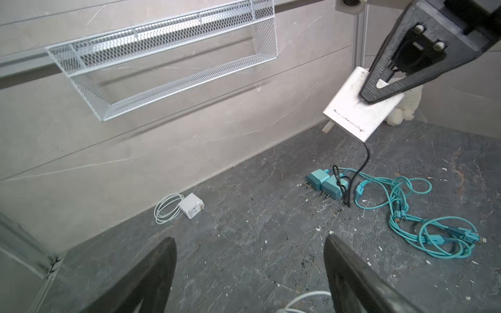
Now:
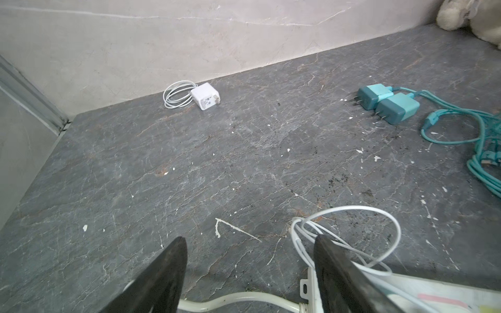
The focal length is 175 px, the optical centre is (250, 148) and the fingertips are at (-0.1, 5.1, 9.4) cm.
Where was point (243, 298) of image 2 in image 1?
out of view
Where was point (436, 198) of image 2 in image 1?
[376, 258]
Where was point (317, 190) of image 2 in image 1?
[294, 275]
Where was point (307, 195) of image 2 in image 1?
[287, 282]
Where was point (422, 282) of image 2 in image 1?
out of view
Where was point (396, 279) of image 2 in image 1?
out of view
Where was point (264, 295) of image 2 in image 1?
out of view
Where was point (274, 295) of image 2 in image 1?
out of view
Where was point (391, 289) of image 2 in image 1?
out of view
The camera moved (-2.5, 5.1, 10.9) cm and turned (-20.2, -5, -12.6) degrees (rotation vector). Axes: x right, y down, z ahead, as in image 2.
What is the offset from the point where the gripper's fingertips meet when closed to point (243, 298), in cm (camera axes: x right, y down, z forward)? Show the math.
Match in image 1: out of view, so can't triangulate
Depth by eye: about 18.0 cm
Right of the camera: about -0.7 cm
Down from the camera: about 14.5 cm
From the fingertips = (right, down, depth) - fingertips = (-0.7, 14.5, 18.0) - (-0.1, 5.1, 9.4) = (-0.6, 9.4, 8.6) cm
Between the fingers? no
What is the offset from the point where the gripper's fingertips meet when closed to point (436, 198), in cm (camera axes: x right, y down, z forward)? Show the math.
Match in image 1: (376, 258)
Lens distortion: small
Without the rotation = (376, 258) rotated by (20.2, 5, 12.6) degrees = (359, 211)
Shift in x = 359 - 436 = -77 px
Pixels from centre = 359 - 250 = 109 px
Depth = (focal length * move right - pixels from centre * move ahead) / shift = (175 * (-2.5) - 109 * 10.9) / (-77) = (-437.5 - 1188.1) / (-77) = -1625.6 / (-77) = 21.1 cm
Right of the camera: about 22.4 cm
Down from the camera: about 5.8 cm
From the fingertips = (right, down, depth) - fingertips = (22.4, 5.8, 21.1) - (-0.1, 5.1, 9.4) = (22.5, 0.7, 11.7) cm
Between the fingers? no
